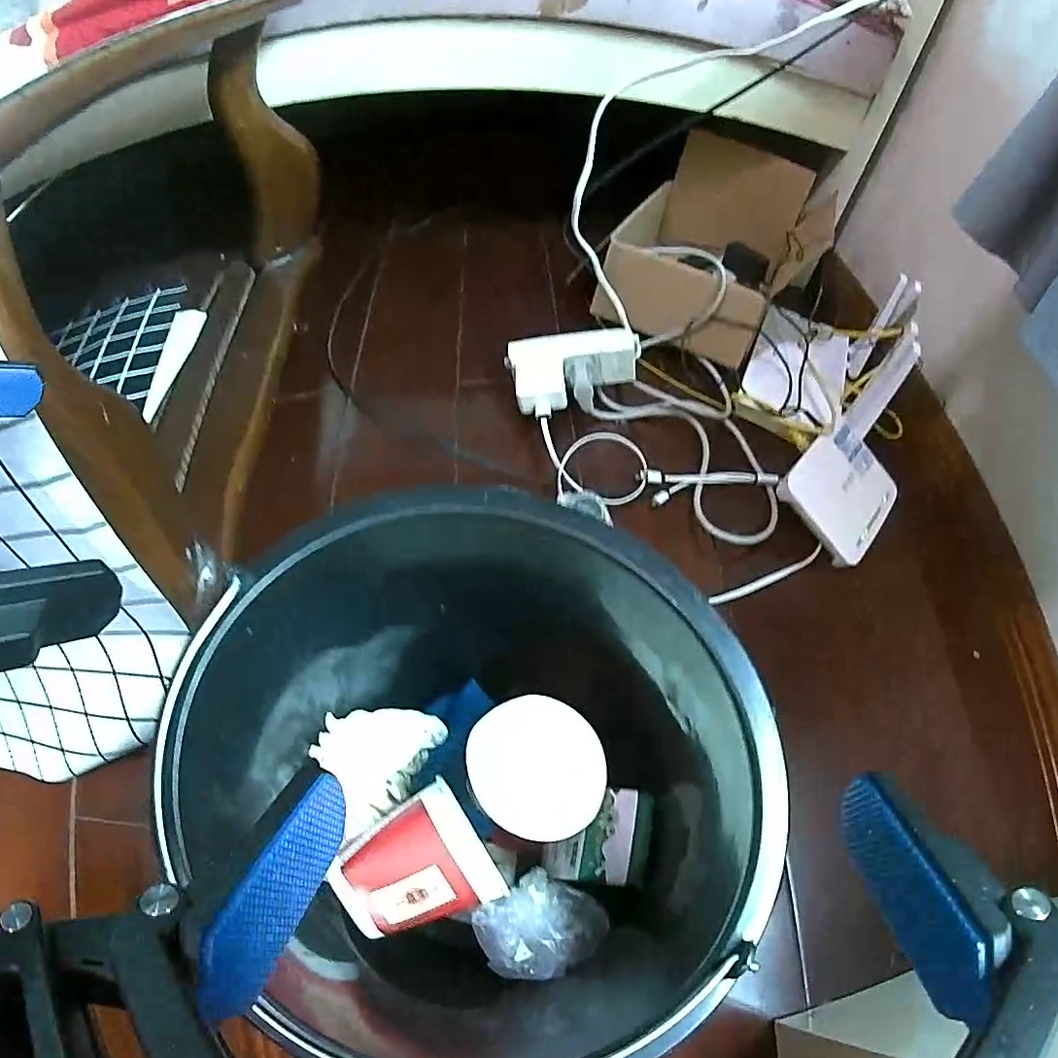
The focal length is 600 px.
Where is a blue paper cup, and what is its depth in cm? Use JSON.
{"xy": [533, 769], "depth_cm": 29.0}
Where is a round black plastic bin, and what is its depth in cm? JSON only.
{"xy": [723, 670], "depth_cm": 23.1}
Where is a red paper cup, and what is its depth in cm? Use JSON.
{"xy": [412, 879], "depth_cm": 26.7}
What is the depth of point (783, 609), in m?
0.54
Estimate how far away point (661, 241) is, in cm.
75.7
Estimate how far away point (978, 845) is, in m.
0.45
